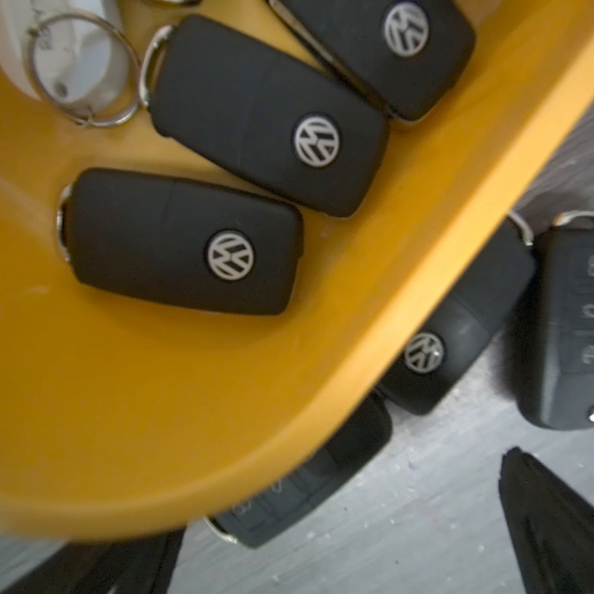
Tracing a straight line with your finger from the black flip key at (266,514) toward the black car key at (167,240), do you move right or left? left
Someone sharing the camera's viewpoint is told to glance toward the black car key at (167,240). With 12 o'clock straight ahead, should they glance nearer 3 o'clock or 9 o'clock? 9 o'clock
